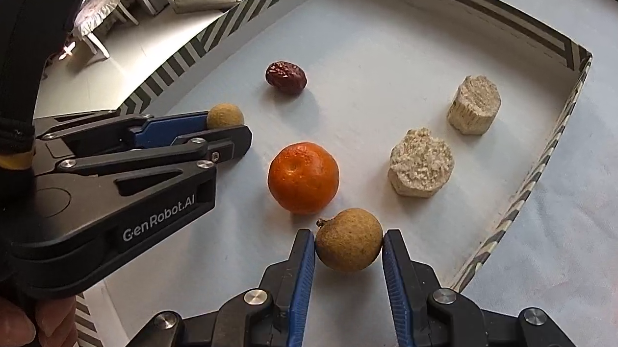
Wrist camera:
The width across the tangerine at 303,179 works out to 3.3 cm.
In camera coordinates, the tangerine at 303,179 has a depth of 13.1 cm.
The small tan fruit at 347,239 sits 11.5 cm from the camera.
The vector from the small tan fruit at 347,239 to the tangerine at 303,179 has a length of 3.3 cm.
